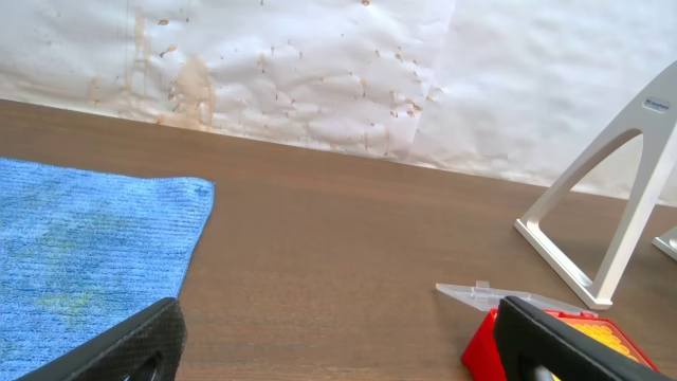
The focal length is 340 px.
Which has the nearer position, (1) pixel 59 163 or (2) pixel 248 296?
(2) pixel 248 296

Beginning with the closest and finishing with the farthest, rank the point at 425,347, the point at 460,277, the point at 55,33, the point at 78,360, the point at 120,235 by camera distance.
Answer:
the point at 78,360, the point at 425,347, the point at 120,235, the point at 460,277, the point at 55,33

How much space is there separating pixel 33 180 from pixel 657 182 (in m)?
0.671

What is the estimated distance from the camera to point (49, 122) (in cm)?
49.3

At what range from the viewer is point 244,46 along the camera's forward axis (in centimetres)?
53.4

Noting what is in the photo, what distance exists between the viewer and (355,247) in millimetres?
405

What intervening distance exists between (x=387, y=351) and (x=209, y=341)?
0.146 metres

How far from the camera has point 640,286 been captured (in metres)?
0.472

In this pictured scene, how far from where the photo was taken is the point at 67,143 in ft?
1.496

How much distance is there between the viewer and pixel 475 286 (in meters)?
0.392

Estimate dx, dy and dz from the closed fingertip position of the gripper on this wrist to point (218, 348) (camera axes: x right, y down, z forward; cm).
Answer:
(-8.6, 8.4, 16.3)

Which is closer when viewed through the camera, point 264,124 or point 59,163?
point 59,163

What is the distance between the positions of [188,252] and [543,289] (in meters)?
0.410

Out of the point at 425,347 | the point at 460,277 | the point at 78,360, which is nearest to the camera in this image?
the point at 78,360

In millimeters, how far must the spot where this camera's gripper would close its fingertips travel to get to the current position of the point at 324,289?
247

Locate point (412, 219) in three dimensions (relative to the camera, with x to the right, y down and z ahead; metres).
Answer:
(0.115, 0.040, 0.488)

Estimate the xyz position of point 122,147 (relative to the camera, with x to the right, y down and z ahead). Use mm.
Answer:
(-292, -62, 478)

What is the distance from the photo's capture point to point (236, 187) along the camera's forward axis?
1.499ft

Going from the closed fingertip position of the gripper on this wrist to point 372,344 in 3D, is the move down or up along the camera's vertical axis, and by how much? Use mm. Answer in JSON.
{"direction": "down", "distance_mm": 95}

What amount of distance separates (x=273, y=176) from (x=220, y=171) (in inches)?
2.93

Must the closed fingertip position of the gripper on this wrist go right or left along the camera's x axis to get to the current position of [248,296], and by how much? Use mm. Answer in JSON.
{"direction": "left", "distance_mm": 75}

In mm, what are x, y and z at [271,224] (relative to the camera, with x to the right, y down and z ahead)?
(-70, 39, 405)

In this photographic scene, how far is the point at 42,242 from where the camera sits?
303 millimetres

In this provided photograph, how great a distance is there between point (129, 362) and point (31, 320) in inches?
9.53

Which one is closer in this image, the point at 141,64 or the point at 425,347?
the point at 425,347

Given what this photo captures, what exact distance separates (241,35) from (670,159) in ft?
1.830

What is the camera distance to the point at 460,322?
33.9cm
